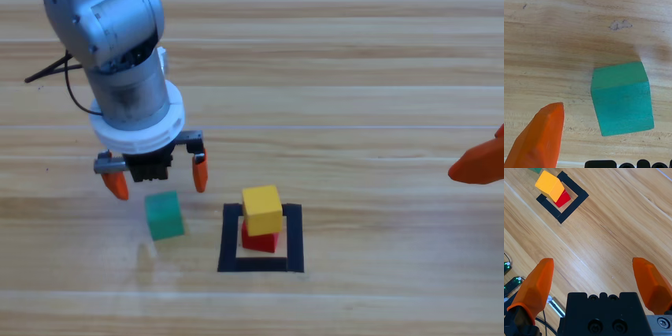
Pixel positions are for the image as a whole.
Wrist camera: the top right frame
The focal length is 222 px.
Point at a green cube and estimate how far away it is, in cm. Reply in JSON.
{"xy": [622, 98], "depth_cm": 15.2}
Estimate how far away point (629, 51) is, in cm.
17.8
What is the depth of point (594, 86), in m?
0.156
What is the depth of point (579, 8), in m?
0.162
